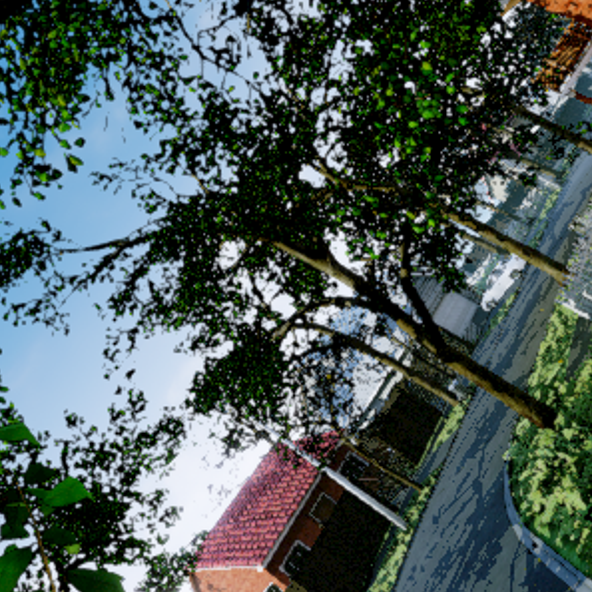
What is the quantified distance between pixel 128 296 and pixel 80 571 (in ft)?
46.5

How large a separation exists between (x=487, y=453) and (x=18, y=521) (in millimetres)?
22205

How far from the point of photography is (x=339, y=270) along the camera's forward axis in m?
17.3

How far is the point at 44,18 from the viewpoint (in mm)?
6425

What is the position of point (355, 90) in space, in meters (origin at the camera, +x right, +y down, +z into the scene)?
(0.76, -2.89, 8.99)

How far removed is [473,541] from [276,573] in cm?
1762

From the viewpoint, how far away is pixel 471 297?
48.3 meters

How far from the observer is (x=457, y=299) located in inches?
1884

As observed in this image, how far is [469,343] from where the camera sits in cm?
4136

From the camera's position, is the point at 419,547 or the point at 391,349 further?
the point at 391,349

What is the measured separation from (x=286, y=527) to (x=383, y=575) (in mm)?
9449

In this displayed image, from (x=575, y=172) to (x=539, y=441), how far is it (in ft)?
123

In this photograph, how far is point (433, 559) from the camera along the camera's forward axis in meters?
20.5

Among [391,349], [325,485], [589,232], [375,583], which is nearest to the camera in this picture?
[589,232]

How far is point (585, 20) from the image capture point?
780 inches

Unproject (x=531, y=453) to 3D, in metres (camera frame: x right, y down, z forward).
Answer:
(5.62, 3.84, 17.27)

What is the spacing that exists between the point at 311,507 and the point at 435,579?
17.8m

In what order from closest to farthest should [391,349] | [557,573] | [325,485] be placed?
[557,573] < [325,485] < [391,349]

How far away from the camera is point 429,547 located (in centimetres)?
2187

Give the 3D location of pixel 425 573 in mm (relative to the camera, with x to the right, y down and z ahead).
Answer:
(3606, 8174, 20354)

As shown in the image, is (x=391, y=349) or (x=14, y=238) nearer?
(x=14, y=238)

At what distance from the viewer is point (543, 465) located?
15.4 metres

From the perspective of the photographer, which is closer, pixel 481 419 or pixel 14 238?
pixel 14 238
